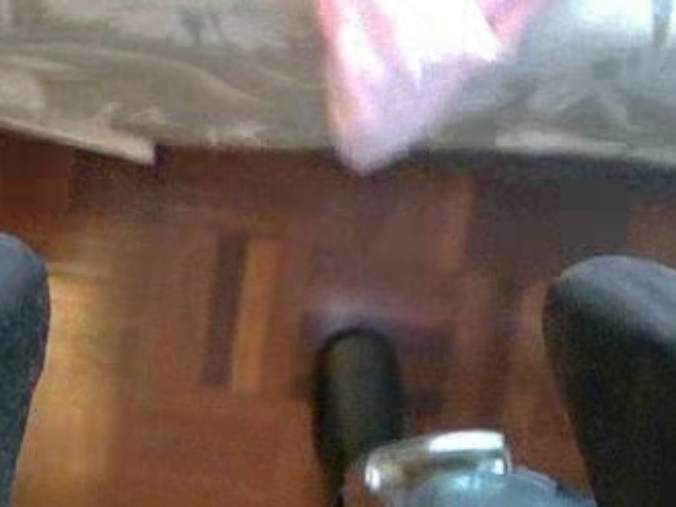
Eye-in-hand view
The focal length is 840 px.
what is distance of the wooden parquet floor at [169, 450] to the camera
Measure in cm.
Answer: 67.2 centimeters
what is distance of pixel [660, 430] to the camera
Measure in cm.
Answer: 8.2 centimeters
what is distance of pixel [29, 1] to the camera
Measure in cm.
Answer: 27.4 centimeters
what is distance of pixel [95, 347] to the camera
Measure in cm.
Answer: 66.1 centimeters
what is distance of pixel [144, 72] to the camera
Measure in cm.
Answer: 30.6 centimeters
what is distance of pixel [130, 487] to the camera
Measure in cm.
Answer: 66.8 centimeters
